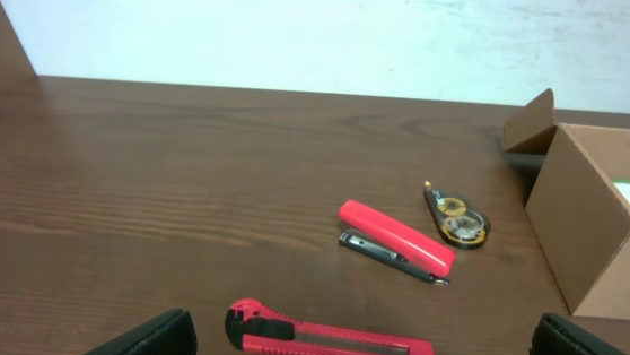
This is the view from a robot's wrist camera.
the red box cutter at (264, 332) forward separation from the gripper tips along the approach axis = 0.112 m
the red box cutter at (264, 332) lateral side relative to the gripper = left
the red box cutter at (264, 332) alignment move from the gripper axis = left 0.065 m and down 0.115 m
